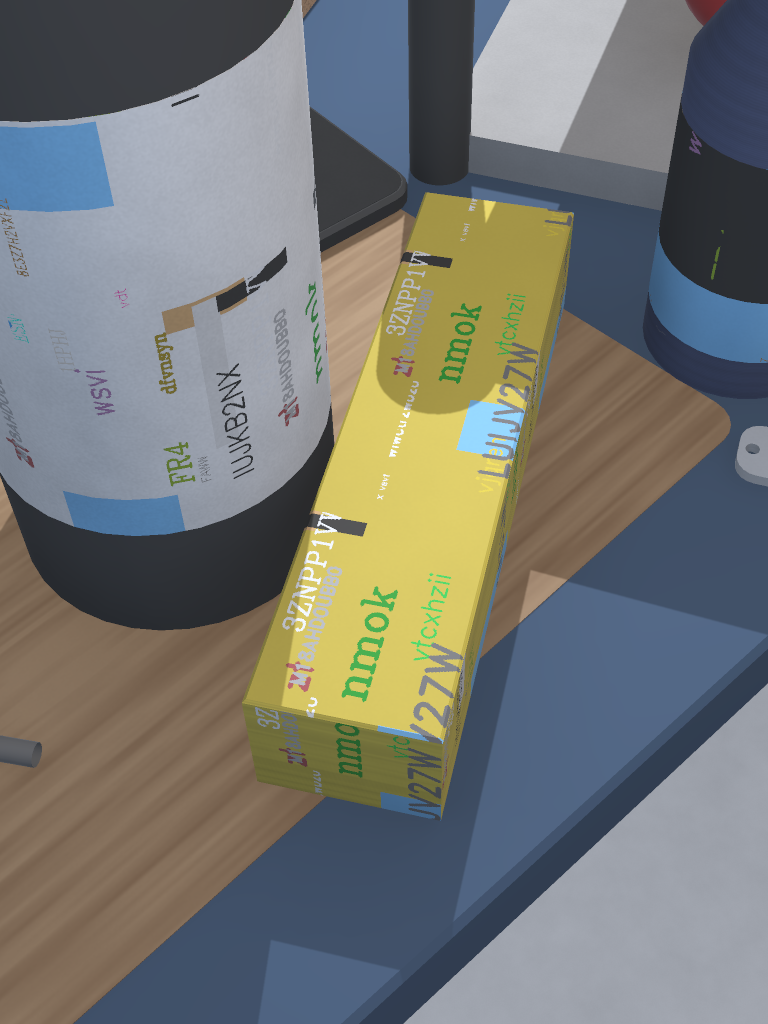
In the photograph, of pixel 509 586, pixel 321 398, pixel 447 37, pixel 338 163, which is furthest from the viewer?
pixel 338 163

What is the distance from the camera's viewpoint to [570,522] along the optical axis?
0.37 m

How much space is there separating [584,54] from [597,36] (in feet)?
0.04

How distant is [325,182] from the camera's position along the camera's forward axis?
456 mm

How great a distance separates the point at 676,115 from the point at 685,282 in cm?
11.1

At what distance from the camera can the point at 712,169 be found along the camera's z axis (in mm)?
349

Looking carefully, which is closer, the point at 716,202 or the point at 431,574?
the point at 431,574

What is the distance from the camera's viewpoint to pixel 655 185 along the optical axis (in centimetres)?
44.9

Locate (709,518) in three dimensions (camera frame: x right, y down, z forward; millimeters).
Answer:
(89, 2, 372)

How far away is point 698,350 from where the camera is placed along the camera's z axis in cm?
39.2

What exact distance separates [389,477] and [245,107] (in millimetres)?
111

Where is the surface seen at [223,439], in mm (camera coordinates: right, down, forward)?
(-36, -16, 304)

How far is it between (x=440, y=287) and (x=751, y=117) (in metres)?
0.09

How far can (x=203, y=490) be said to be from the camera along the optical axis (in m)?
0.31

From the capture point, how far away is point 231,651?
0.35m

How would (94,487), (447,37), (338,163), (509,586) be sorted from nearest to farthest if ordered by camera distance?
(94,487)
(509,586)
(447,37)
(338,163)

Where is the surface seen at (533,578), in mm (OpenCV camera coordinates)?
(40, 18, 361)

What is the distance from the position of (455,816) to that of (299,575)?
67 millimetres

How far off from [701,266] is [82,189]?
190 mm

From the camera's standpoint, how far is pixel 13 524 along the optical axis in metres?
0.38

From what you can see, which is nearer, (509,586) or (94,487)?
(94,487)

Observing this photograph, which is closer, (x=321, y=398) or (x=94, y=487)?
(x=94, y=487)

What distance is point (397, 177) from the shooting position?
0.46 metres
